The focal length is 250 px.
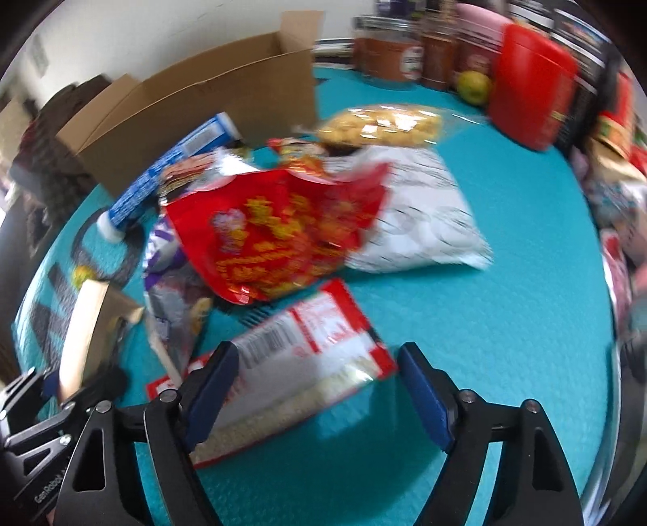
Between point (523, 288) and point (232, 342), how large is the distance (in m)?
0.18

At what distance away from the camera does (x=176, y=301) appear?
0.12m

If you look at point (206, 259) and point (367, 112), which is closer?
point (206, 259)

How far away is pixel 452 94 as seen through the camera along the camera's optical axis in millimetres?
250

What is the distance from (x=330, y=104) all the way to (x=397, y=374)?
27.4 cm

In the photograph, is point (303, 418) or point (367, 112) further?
point (367, 112)

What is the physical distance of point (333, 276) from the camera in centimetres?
13.8

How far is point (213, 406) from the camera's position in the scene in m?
0.09

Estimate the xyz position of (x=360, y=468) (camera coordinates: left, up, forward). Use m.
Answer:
(-0.020, -0.092, 0.093)

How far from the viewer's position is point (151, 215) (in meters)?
0.18

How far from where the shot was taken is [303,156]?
0.14m

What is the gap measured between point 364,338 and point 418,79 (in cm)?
34.6

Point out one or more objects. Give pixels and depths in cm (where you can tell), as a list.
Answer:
- red-and-white packet (307,355): 11.6 cm
- white bag (420,219): 11.0 cm
- red bag (283,238): 9.8 cm
- clear nut bag (380,125)

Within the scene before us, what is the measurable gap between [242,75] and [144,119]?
84mm

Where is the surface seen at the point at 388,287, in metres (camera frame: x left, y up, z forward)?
(-0.038, -0.006, 0.133)

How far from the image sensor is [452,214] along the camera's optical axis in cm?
10.9

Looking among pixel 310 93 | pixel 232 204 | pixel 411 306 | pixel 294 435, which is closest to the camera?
pixel 232 204

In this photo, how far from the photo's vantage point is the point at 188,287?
11.6 cm
